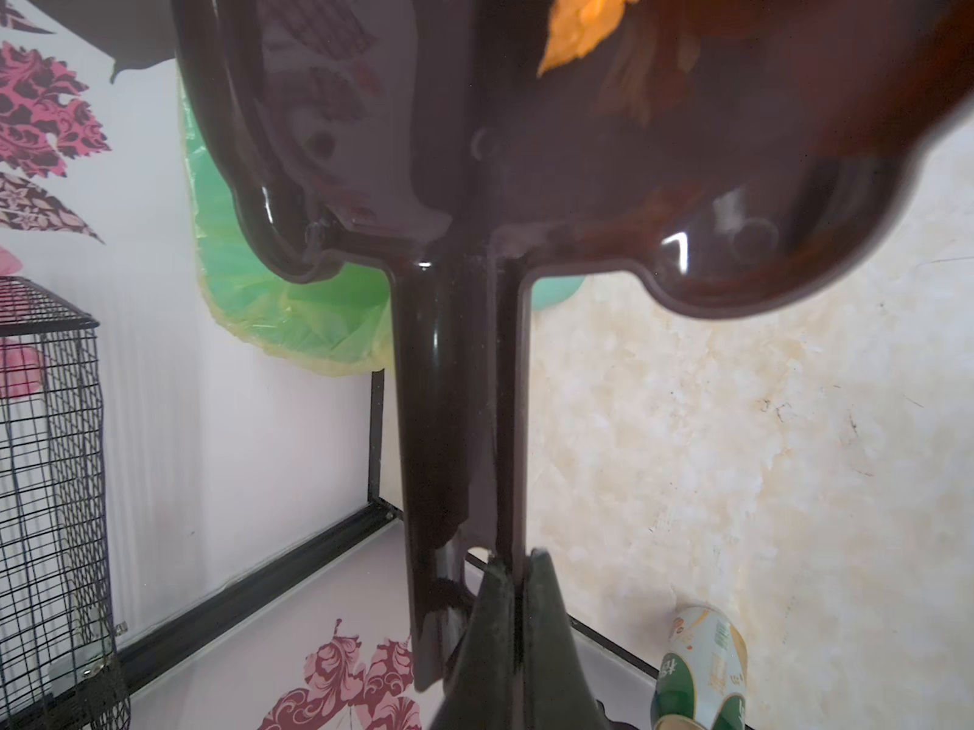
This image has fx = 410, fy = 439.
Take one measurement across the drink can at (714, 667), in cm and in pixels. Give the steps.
Real span: about 7.1 cm
Opposite edges: (661, 666), (746, 668)
Span in pixels = sqrt((746 - 661)^2 + (668 - 666)^2) = 85 px
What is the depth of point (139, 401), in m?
0.40
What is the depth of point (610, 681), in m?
0.48
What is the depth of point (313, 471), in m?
0.57
